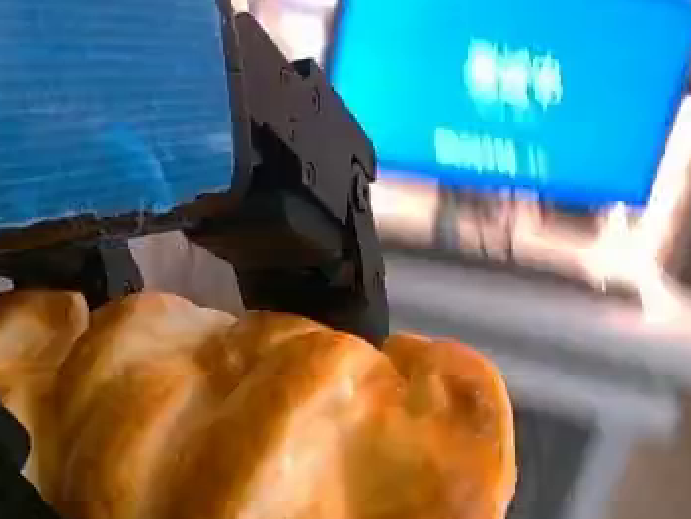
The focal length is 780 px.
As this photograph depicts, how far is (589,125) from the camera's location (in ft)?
3.840

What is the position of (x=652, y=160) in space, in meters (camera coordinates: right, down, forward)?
(0.436, -0.139, 1.193)

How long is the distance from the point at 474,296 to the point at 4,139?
3.408ft

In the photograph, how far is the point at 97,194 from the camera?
7.1 centimetres

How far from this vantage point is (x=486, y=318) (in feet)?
3.535

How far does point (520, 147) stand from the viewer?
116.9 cm

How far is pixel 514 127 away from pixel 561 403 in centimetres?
39.5

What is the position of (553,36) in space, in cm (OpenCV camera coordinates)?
(28.1, -30.3, 113.2)

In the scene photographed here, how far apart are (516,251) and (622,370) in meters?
0.362

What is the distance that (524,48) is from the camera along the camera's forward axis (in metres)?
1.131

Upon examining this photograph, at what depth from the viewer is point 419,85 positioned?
1.127 meters

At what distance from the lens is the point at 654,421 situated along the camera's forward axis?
3.487ft

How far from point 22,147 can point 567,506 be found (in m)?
1.300

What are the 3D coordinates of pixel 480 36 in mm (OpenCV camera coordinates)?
(181, -304, 1120)

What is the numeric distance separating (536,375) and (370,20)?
53.6 cm

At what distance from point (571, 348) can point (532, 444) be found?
0.251 m

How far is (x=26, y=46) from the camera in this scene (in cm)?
6.3

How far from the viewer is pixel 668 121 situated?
1179mm
